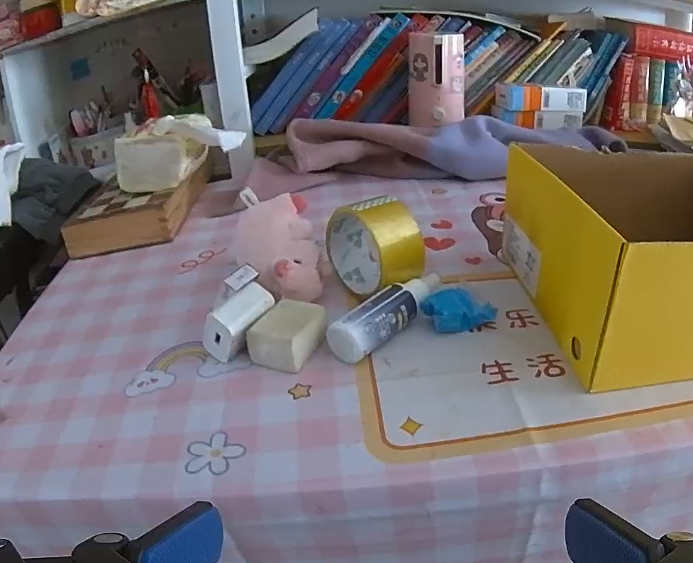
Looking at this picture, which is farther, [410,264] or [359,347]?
[410,264]

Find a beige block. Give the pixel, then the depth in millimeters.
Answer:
(288, 335), 383 millimeters

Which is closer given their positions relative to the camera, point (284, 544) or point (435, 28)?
point (284, 544)

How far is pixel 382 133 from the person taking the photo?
71.8 cm

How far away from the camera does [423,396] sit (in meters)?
0.36

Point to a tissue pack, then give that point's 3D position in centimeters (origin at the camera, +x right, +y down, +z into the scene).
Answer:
[155, 164], at (-23.9, -15.4, 63.0)

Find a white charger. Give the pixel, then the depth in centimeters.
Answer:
(238, 322), 39.0 centimeters

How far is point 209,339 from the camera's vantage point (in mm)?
405

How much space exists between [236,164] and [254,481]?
0.60 m

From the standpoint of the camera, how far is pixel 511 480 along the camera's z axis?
292 mm

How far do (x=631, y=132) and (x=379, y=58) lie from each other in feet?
1.55

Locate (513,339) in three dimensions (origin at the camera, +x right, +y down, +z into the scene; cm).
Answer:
(13.1, 4.4, 40.3)

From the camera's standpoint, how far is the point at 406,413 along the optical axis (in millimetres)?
343

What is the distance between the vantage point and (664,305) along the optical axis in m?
0.30

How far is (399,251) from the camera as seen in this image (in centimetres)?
42.4

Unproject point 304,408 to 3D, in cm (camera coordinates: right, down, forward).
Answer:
(-2.9, 8.6, 35.5)

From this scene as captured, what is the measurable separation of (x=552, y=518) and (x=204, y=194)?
636 millimetres

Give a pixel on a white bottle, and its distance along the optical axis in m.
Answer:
(377, 322), 0.391 m

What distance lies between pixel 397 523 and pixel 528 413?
114 millimetres

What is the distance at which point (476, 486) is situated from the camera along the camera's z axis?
11.53 inches

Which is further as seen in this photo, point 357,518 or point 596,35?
point 596,35

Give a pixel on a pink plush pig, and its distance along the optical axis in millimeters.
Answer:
[288, 250], 452 millimeters
